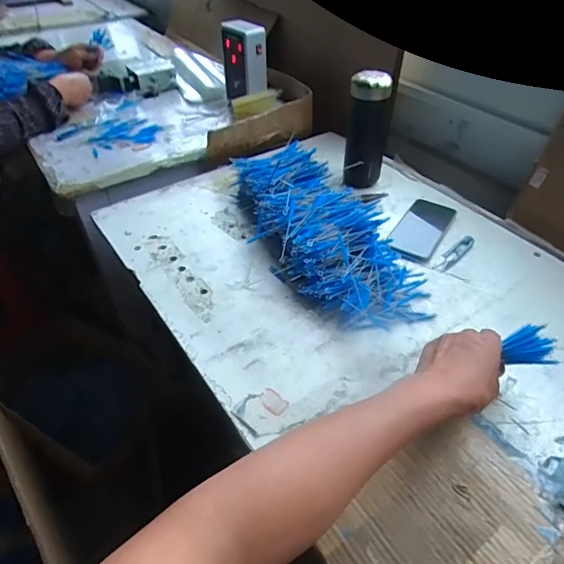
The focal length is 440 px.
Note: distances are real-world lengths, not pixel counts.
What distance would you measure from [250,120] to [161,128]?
24.7 centimetres

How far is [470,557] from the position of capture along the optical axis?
0.404 meters

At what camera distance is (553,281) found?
683 mm

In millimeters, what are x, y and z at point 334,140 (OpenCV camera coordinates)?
(134, -361, 1117)

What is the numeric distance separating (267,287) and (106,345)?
0.567 metres

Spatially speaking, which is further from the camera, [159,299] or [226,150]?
[226,150]

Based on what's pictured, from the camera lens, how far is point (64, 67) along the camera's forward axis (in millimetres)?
1273

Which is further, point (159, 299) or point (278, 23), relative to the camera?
point (278, 23)

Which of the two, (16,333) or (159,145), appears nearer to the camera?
(159,145)

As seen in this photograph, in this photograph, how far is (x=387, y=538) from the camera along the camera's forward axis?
41.7 centimetres

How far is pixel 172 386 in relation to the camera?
101.3 centimetres

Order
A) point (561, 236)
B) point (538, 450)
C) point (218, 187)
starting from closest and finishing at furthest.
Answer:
point (538, 450) → point (561, 236) → point (218, 187)

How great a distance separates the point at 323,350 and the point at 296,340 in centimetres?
4.0

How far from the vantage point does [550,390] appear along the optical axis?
1.770 ft

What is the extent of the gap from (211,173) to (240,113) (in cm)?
21.3

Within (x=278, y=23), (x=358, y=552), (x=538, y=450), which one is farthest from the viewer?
(x=278, y=23)

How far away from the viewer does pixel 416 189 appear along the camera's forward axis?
893 mm

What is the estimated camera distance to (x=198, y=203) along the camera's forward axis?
877 mm

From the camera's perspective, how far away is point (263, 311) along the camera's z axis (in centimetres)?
64.4

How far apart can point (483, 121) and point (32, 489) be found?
48.01 inches

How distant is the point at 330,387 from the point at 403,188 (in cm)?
51.1

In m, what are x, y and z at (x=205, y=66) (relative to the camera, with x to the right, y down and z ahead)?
(-0.231, -0.656, 1.333)

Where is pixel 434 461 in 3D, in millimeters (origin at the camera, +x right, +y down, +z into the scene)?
(165, 194, 473)
